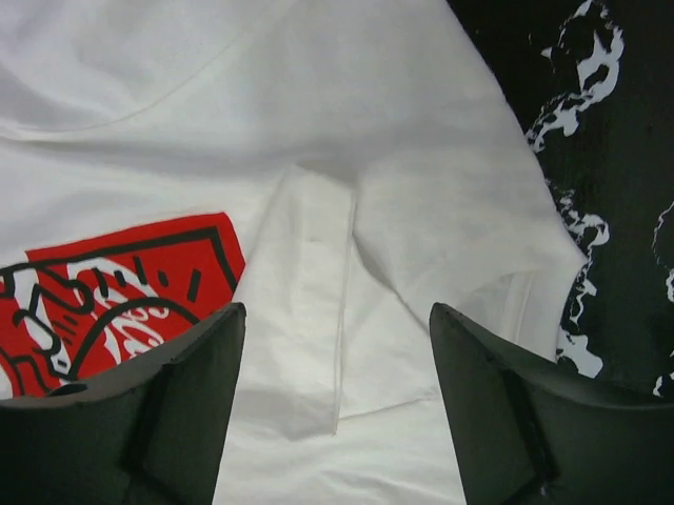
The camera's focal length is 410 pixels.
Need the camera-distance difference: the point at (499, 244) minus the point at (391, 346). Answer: around -3.9 cm
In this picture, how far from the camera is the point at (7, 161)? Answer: around 25.3 cm
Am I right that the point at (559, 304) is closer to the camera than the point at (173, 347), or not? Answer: nope
